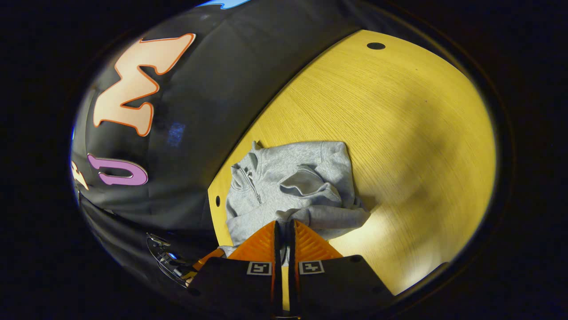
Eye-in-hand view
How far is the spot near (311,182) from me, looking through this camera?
21.6 cm
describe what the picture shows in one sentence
A fisheye view past a gripper with orange fingers and black-and-white markers shows a crumpled grey garment on a light wooden table, with a black surface bearing large colored letters to the left.
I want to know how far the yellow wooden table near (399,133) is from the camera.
16.5 cm
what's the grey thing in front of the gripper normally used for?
It's a piece of clothing, so it's worn on the body.
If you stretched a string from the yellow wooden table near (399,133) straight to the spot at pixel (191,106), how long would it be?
45.4 cm
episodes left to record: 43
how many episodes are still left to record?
43 episodes
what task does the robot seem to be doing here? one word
Folding
